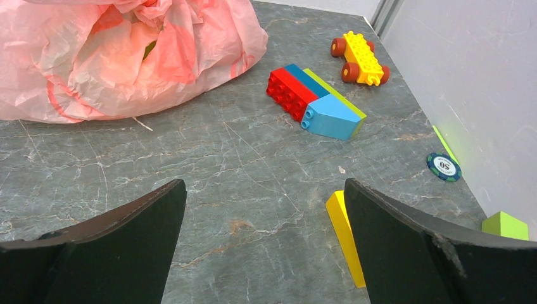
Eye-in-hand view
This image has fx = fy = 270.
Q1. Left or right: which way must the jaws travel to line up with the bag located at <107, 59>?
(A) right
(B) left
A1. B

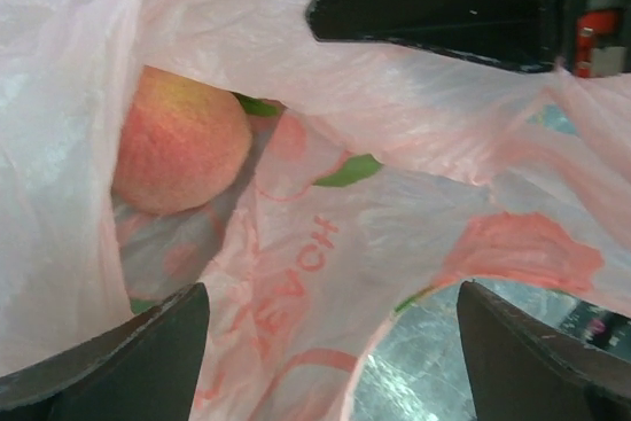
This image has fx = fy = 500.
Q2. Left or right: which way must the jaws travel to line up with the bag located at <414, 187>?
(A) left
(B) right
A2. B

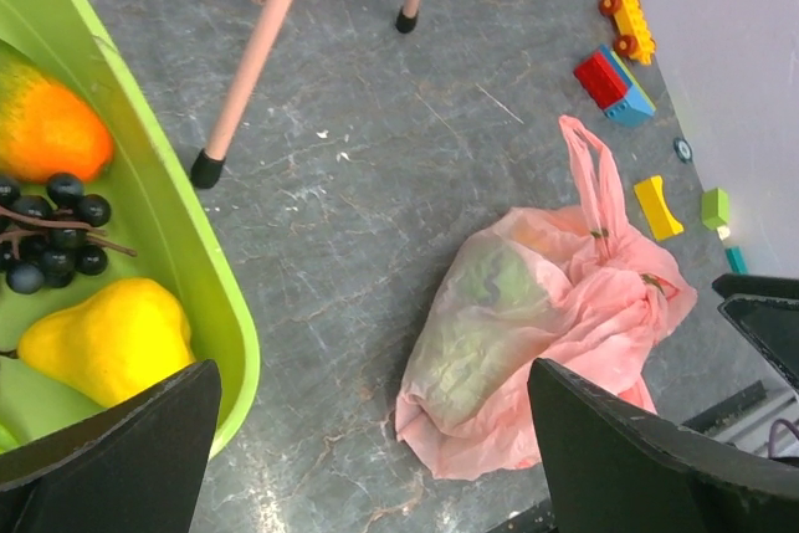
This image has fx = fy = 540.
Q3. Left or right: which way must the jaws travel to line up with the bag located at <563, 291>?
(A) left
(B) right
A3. B

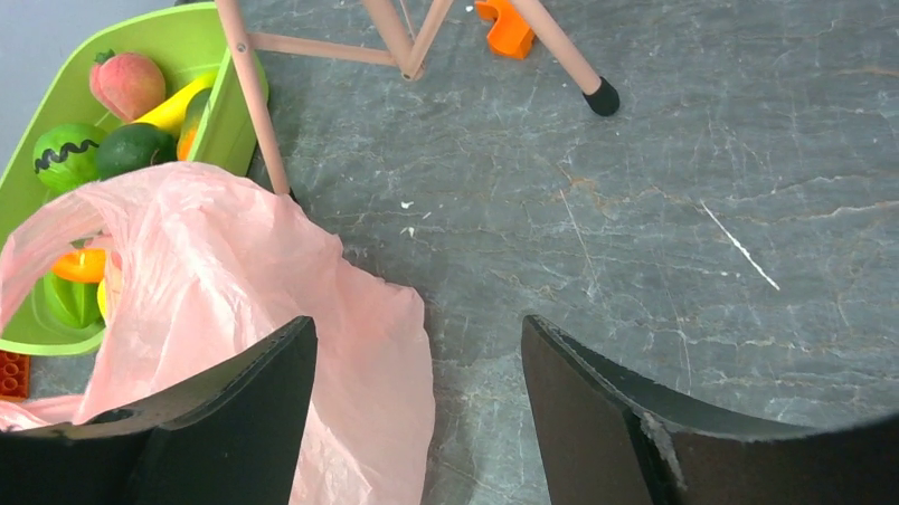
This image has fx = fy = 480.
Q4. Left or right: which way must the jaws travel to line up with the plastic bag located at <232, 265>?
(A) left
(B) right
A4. A

